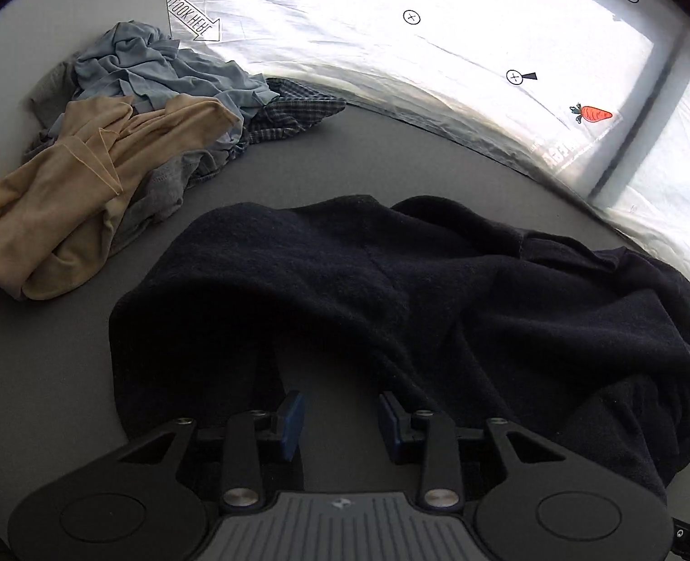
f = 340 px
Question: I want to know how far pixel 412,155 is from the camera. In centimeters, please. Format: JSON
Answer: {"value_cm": 46.4}

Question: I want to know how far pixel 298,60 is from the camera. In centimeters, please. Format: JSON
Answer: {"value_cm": 54.6}

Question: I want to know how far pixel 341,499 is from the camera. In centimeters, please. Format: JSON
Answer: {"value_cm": 5.6}

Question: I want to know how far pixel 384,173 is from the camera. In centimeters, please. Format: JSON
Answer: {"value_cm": 41.9}

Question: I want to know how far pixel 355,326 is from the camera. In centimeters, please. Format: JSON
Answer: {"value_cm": 21.0}

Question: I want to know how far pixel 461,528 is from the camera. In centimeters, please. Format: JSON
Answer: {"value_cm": 4.6}

